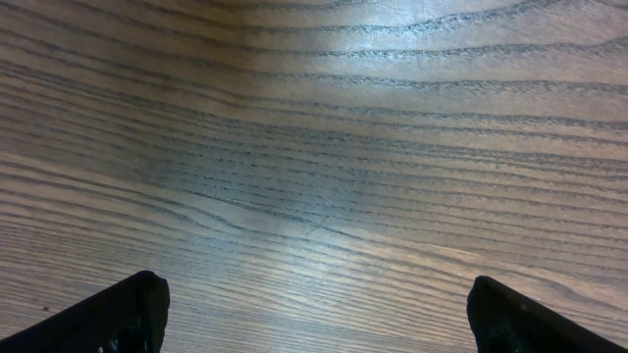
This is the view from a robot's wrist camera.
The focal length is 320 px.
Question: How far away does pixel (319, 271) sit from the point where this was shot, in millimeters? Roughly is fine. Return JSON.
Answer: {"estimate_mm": 173}

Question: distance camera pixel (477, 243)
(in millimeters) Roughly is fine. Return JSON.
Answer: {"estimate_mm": 168}

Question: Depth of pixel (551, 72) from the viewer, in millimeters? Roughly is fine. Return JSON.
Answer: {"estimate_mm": 128}

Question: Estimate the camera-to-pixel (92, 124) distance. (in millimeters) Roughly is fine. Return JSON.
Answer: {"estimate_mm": 132}

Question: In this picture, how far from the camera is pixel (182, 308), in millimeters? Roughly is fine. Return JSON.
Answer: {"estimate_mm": 183}

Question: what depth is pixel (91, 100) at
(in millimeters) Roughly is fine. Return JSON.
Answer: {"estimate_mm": 128}

